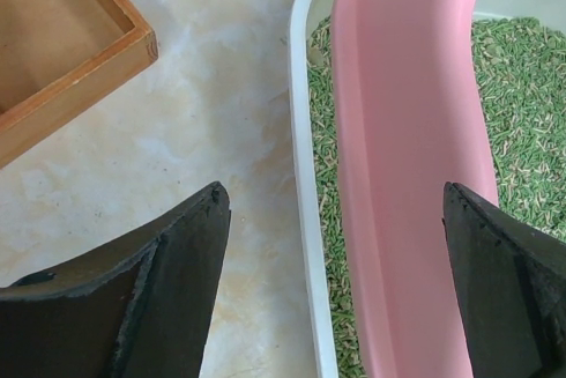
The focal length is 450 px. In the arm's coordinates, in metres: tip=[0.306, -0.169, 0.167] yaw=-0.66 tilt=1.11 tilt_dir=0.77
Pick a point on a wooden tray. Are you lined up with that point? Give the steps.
Wooden tray: pixel (52, 37)
Spot straight below the gripper: (297, 208)
Offset right in the image ≈ -0.137 m
Offset up in the image ≈ 0.101 m
Image right, in the arm's axes = (cos(yaw), sin(yaw)) = (cos(-0.66), sin(-0.66)) = (0.790, -0.613)
Image up, in the arm's axes = (-sin(yaw), cos(yaw)) = (0.613, 0.790)
Move = offset right · image right + offset up · image up = -0.137 · (0.790, -0.613) + 0.101 · (0.613, 0.790) = (-0.046, 0.164) m
Goal = tip + move = (0.306, -0.169) + (-0.046, 0.164) = (0.260, -0.005) m
Length of the move = √((-0.046)² + 0.164²) = 0.170 m
Lined up (within 0.02 m)? 0.170 ≥ 0.02, so no
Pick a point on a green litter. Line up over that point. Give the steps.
Green litter: pixel (529, 67)
Spot straight below the gripper: (297, 208)
Offset right in the image ≈ 0.195 m
Offset up in the image ≈ 0.117 m
Image right, in the arm's axes = (cos(yaw), sin(yaw)) = (cos(-0.66), sin(-0.66)) = (0.790, -0.613)
Image up, in the arm's axes = (-sin(yaw), cos(yaw)) = (0.613, 0.790)
Move = offset right · image right + offset up · image up = 0.195 · (0.790, -0.613) + 0.117 · (0.613, 0.790) = (0.226, -0.027) m
Goal = tip + move = (0.306, -0.169) + (0.226, -0.027) = (0.532, -0.196) m
Length of the move = √(0.226² + (-0.027)²) = 0.228 m
Already lined up (within 0.02 m)? 0.228 ≥ 0.02, so no
